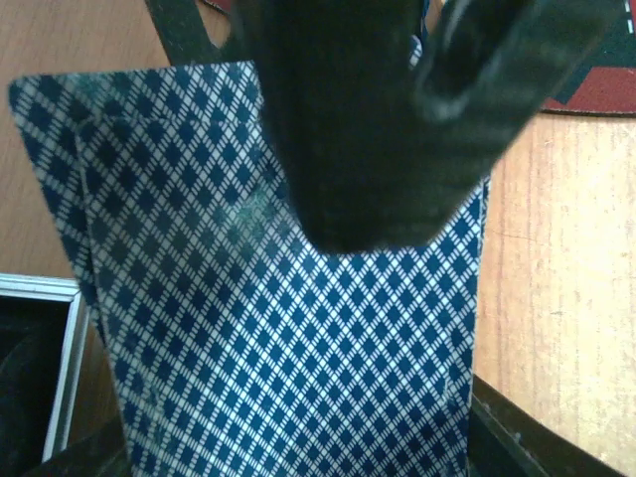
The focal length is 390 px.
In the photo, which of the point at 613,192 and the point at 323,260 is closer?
the point at 323,260

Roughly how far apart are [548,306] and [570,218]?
0.027 m

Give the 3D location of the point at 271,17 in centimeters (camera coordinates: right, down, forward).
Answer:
(-0.3, -1.3, 2.3)

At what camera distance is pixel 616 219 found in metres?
0.112

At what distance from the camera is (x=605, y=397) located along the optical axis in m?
0.103

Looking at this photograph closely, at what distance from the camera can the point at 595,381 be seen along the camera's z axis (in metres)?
0.104

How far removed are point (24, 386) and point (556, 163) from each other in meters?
0.146

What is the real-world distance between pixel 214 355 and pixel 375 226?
0.037 m

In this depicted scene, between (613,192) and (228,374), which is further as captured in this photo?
(613,192)

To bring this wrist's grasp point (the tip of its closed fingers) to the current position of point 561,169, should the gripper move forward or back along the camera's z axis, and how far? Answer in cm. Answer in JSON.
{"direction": "forward", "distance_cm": 2.0}

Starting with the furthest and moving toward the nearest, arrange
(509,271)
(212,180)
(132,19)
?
1. (132,19)
2. (509,271)
3. (212,180)

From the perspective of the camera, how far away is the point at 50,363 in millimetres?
79

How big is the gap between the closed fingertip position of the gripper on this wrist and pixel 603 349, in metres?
0.078

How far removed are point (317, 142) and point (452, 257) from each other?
0.042m

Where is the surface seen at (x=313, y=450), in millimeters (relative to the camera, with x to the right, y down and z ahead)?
(0, 36, 66)

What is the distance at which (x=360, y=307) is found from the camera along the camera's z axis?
6.2 cm

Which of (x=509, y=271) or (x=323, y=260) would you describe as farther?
(x=509, y=271)

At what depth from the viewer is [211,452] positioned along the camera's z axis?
0.063m

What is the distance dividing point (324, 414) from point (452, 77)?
0.054m

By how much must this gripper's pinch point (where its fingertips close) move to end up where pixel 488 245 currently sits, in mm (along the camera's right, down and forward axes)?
(49, -33, 17)

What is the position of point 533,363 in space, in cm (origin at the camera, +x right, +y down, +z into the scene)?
(6.0, 3.4, 10.5)

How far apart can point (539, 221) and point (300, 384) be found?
0.089 meters

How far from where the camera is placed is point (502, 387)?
105mm

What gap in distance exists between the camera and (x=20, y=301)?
8.4 cm

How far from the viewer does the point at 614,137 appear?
11.6cm

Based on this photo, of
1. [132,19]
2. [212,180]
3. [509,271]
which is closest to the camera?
[212,180]

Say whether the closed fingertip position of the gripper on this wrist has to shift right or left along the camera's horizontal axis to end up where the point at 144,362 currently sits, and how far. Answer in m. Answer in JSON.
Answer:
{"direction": "left", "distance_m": 0.026}
